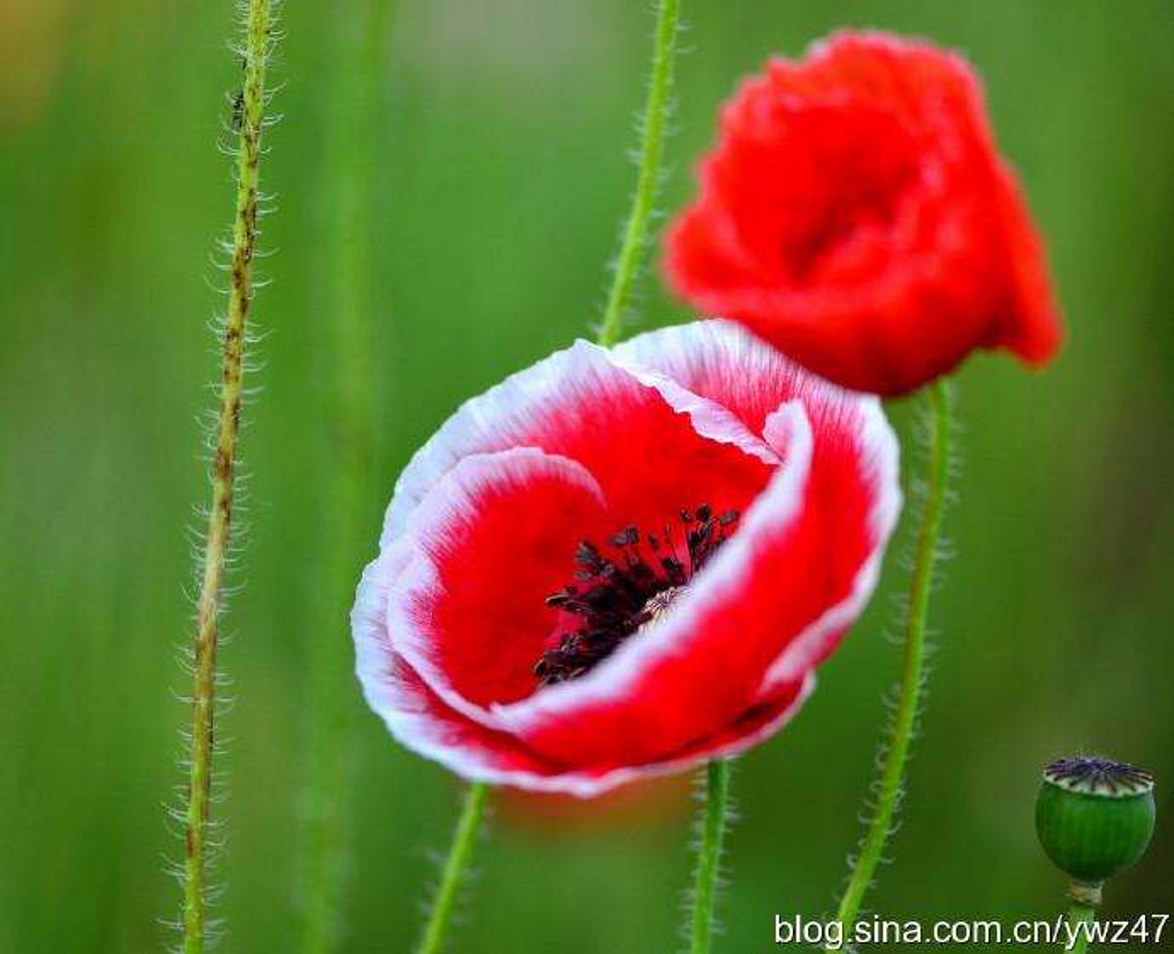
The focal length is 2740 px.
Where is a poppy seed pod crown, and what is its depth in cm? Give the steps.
Pixel: (1094, 817)
Endpoints: (1091, 883), (1098, 759)
Size in the image = √((1098 - 1091)² + (883 - 759)²) = 124 px
Actual size ≈ 1.4 cm
Distance from the camera = focal length · actual size / size in the image = 2740 · 1.4 / 124 = 30.9 cm
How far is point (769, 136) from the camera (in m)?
0.298
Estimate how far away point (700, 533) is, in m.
0.359
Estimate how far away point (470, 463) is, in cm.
34.2
